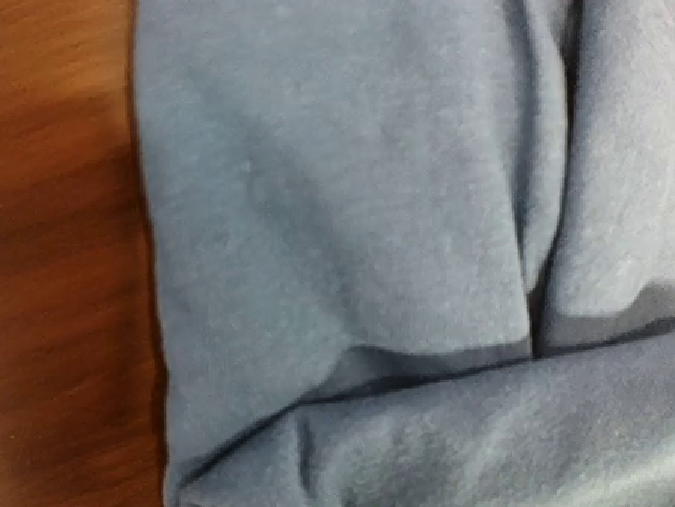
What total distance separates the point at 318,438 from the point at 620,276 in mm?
94

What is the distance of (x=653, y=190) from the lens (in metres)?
0.126

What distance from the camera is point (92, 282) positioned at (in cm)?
7.3

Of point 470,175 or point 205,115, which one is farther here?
point 470,175

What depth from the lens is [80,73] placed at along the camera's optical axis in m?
0.067

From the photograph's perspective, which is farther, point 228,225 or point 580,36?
point 580,36

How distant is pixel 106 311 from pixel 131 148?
0.026 meters

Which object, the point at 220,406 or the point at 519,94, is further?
the point at 519,94

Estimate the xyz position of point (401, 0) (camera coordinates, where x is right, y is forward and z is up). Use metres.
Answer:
(0.012, 0.086, 0.047)

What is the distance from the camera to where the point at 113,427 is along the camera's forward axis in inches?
3.07

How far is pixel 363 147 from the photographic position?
0.291 feet

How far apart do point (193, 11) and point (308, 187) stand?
3.5 centimetres

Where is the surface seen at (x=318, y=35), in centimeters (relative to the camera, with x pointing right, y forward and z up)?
(-0.3, 8.2, 3.7)

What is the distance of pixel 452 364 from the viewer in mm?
105

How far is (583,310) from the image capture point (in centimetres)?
12.3

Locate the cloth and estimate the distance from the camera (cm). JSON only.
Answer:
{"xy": [419, 210], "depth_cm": 9.5}

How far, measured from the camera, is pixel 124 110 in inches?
2.81

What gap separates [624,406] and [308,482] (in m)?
0.094
